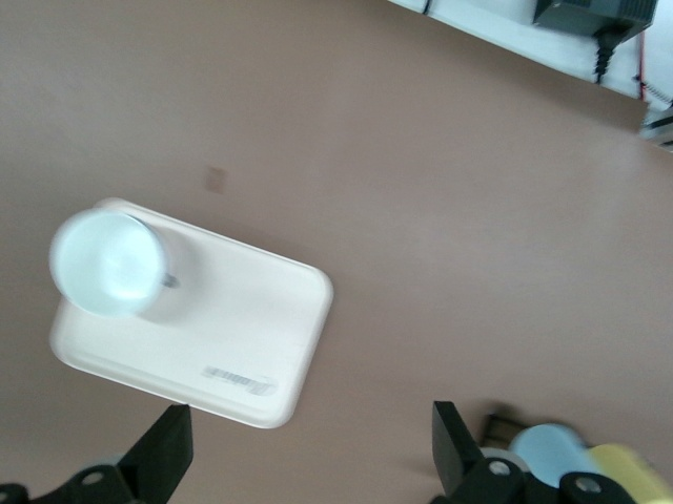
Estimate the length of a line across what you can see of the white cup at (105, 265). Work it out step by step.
True span: about 11.7 cm
Edge pixels: (70, 301), (145, 226)
Span in pixels = sqrt((145 - 70)^2 + (301 - 226)^2) = 106 px
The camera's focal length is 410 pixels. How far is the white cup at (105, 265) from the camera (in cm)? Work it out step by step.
Distance = focal length * true span / span in pixels = 410 * 11.7 / 106 = 45.3 cm
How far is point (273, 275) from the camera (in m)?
0.518
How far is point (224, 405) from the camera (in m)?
0.527
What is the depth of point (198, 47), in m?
0.496
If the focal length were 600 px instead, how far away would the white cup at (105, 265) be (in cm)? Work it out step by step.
Distance = focal length * true span / span in pixels = 600 * 11.7 / 106 = 66.2 cm
